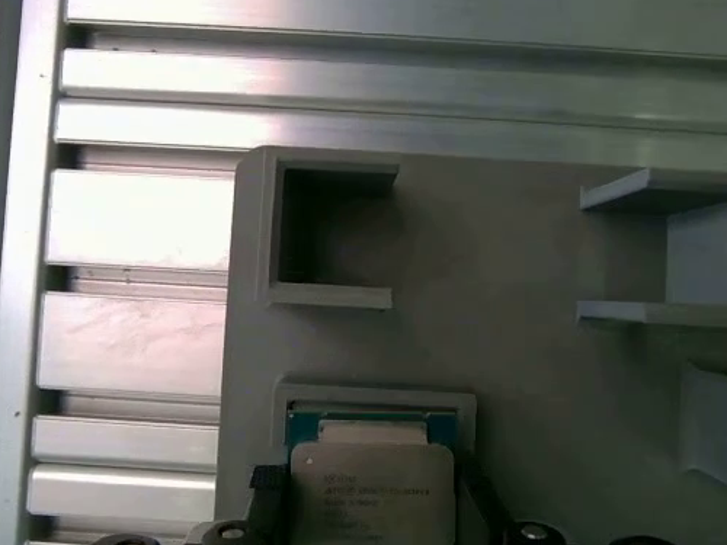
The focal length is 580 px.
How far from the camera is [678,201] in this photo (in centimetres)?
15.8

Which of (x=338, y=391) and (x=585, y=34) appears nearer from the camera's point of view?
(x=338, y=391)

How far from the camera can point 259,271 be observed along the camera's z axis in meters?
0.14

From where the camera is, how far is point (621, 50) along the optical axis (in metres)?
0.19

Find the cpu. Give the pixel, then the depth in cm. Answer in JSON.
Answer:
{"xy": [371, 518], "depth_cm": 14.8}

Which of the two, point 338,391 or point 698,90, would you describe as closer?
point 338,391

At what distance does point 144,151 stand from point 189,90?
0.082ft

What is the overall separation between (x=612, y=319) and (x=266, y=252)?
94mm

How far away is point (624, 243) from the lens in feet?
0.59

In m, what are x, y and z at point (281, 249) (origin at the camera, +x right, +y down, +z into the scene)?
(-0.021, -0.006, 0.143)

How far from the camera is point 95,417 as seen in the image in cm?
18.2

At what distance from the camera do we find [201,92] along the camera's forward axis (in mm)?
185

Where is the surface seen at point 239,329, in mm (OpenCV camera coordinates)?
(-38, 17, 175)

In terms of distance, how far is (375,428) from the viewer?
156mm

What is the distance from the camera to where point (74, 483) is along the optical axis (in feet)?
0.59

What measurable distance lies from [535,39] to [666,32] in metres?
0.04

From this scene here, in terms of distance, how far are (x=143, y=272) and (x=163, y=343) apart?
24 millimetres
